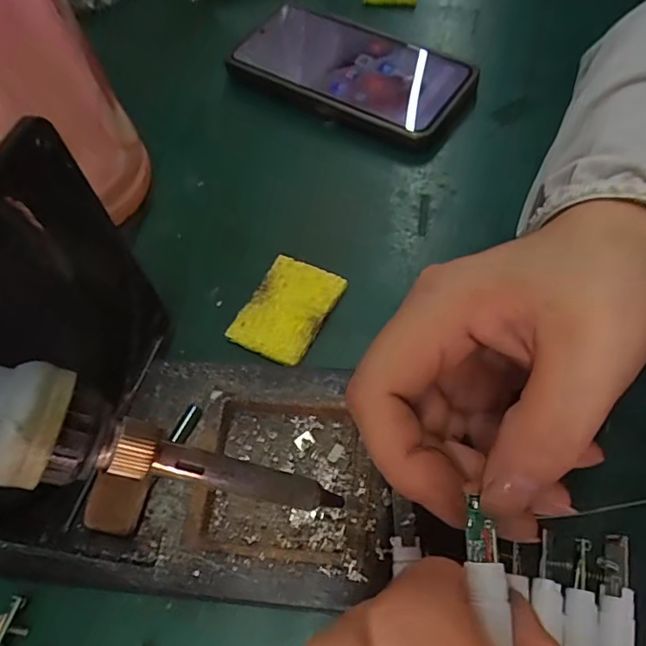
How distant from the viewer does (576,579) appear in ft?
0.621

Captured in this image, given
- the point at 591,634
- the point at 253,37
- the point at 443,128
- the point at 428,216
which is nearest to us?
the point at 591,634

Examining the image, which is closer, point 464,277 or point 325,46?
point 464,277

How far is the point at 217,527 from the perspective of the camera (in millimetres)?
211

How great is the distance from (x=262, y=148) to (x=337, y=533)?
248mm

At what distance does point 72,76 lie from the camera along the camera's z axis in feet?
0.792

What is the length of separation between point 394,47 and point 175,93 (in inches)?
6.03

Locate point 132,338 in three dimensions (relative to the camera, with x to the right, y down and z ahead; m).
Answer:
(-0.087, 0.008, 0.231)

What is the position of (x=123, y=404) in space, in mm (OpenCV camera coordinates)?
(-92, 38, 233)

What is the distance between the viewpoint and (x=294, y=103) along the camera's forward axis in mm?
341

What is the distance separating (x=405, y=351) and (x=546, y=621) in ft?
0.403

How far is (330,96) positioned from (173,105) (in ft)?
0.383

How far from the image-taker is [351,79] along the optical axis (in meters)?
0.335

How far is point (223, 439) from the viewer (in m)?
0.224

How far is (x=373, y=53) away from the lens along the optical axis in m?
0.347

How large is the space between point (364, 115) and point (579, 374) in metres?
0.236

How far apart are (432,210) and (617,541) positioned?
7.30 inches

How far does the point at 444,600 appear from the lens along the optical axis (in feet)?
0.333

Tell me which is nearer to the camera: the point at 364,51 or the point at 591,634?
the point at 591,634

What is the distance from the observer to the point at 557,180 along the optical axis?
206 mm

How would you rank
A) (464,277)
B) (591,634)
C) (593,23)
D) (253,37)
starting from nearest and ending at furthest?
1. (464,277)
2. (591,634)
3. (253,37)
4. (593,23)

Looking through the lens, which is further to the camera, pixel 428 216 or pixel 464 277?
pixel 428 216

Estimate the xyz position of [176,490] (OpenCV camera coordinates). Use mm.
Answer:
(-63, 72, 214)
